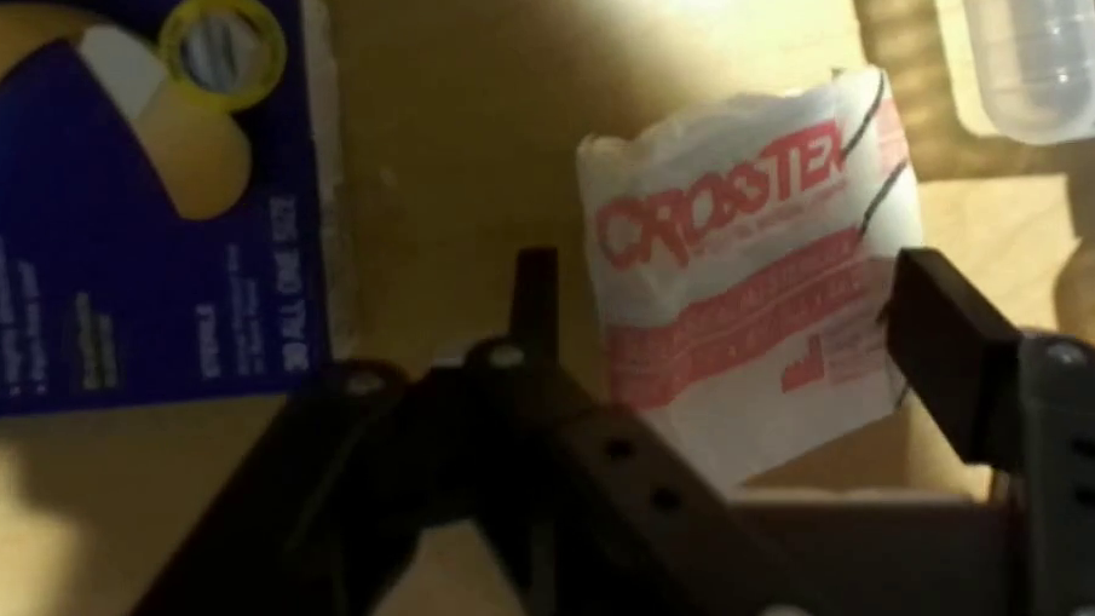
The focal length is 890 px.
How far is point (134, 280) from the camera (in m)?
0.146
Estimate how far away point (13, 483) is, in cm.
17.9
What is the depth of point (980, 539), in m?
0.090
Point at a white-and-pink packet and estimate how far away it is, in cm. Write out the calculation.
Pixel: (747, 218)
Edge pixels: (723, 99), (800, 455)
Size in pixels = √((800 − 723)² + (455 − 99)²) = 364 px
Real size ≈ 6.9 cm
Distance from the camera = focal length × real size ÷ size in pixels = 890 × 6.9 ÷ 364 = 16.9 cm
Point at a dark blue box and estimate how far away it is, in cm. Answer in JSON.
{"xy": [46, 207], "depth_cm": 14.4}
